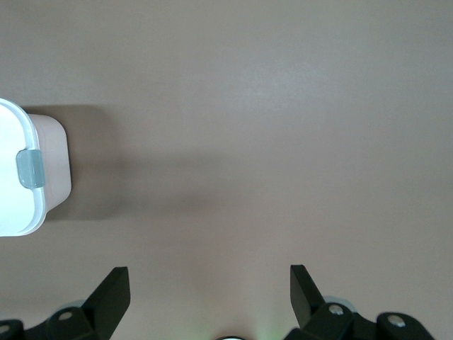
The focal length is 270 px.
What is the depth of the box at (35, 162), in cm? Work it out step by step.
Real size ≈ 20.9 cm
Endpoints: (35, 115), (35, 229)
Size in the image = 229 − 115 = 114 px
Depth = focal length × real size / size in the image = 270 × 20.9 / 114 = 49.5 cm
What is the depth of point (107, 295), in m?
0.124
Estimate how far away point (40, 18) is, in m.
0.551
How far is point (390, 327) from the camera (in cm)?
9.2
